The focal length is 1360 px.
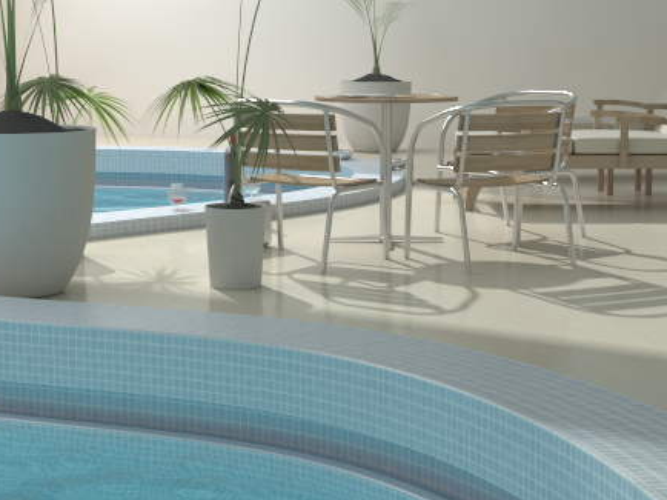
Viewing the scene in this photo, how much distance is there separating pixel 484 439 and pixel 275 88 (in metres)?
10.6

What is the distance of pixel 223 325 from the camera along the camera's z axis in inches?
172

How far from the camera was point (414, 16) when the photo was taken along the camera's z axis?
13.2 metres

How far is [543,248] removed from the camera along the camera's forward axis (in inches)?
259

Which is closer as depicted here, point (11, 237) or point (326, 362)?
point (326, 362)

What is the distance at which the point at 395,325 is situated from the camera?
188 inches

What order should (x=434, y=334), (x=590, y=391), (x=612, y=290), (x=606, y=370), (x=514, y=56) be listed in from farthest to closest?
(x=514, y=56), (x=612, y=290), (x=434, y=334), (x=606, y=370), (x=590, y=391)

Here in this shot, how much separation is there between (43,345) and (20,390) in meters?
0.26

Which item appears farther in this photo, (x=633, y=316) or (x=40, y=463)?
(x=633, y=316)

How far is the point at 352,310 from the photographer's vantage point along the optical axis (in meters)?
5.04

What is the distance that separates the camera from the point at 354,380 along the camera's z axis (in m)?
3.91

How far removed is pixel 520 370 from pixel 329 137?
227cm

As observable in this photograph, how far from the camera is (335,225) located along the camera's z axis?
7.39 meters

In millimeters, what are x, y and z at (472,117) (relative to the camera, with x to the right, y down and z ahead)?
(594, -567, 5838)

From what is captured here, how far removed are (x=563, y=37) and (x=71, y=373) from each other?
916 centimetres

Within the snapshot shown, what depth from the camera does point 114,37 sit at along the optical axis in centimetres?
1439

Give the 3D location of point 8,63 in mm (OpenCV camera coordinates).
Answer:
(-1265, -722, 5223)

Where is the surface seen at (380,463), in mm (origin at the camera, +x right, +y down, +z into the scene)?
(134, 617, 4013)

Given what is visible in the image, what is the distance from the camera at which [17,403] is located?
4574mm

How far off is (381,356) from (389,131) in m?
2.87

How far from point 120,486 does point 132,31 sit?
10989 mm

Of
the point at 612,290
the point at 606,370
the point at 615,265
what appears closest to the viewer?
the point at 606,370

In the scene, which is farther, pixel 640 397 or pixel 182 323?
pixel 182 323
